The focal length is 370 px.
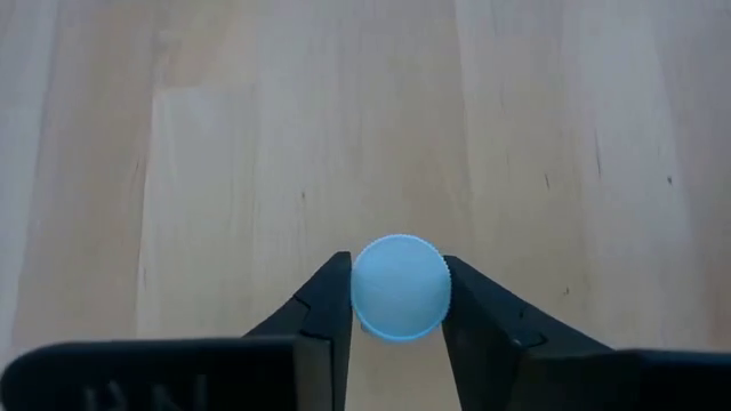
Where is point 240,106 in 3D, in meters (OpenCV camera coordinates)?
(-0.058, -0.046, 0.166)

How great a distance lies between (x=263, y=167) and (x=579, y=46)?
0.157 m

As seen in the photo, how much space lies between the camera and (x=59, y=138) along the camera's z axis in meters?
0.162

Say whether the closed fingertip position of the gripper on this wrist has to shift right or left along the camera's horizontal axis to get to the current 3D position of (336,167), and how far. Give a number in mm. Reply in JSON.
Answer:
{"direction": "left", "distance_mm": 24}

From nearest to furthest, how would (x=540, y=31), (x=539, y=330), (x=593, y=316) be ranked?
(x=539, y=330), (x=593, y=316), (x=540, y=31)

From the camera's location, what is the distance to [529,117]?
0.166 metres

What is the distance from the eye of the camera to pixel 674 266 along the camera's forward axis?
0.155 metres

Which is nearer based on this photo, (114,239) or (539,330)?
(539,330)

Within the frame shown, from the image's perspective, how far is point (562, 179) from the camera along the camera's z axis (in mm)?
161

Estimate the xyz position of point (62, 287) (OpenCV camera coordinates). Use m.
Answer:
(-0.127, 0.032, 0.151)

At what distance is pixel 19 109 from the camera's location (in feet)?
0.539

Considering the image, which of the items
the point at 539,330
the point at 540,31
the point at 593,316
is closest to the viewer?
the point at 539,330

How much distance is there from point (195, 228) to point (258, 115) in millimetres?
56

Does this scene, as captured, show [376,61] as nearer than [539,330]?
No

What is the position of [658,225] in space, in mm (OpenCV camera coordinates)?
(125, 7, 158)

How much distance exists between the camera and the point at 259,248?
15.5 centimetres

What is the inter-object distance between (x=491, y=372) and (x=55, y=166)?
0.191 m

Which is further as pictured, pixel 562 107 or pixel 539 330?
pixel 562 107

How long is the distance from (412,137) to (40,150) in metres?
0.164

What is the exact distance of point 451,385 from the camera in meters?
0.146

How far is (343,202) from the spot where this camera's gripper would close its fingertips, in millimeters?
58

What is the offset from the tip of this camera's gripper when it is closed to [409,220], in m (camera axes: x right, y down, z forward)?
(0.007, -0.014, 0.048)

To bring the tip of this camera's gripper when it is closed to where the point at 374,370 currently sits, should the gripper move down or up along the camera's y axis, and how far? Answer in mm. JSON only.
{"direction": "down", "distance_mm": 45}

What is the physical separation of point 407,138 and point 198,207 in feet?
0.312

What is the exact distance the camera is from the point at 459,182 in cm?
16.1

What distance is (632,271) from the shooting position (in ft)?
0.508

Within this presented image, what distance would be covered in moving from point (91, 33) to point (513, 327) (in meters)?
0.214
